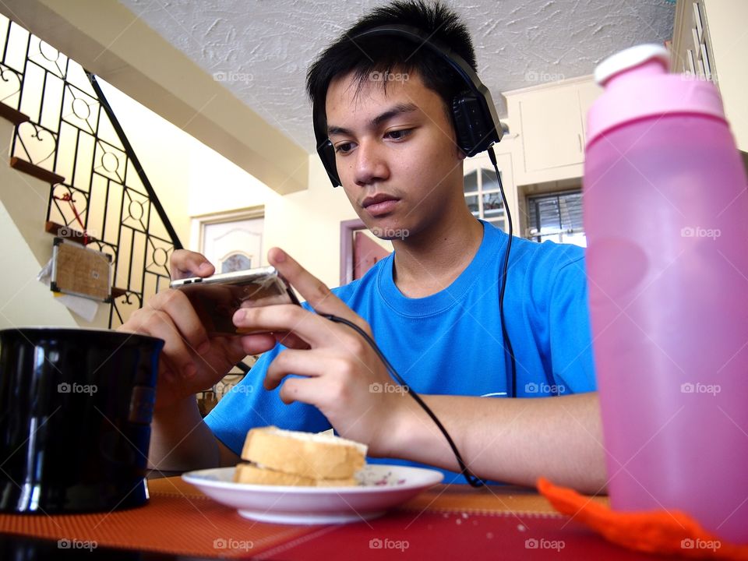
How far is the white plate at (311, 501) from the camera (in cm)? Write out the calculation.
Endpoints: (186, 482), (443, 478)
Actual size ≈ 16.1 cm
Size in pixels = √((443 - 186)² + (482 - 478)²) = 257 px
Focal length ≈ 530 px
Depth = focal length × actual size / size in pixels = 530 × 16.1 / 257 = 33.2 cm
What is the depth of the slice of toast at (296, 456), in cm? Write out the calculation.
Endpoints: (245, 439), (364, 465)
Actual size ≈ 8.7 cm
Size in pixels = √((364 - 245)² + (465 - 439)²) = 122 px
Depth = focal length × actual size / size in pixels = 530 × 8.7 / 122 = 37.8 cm
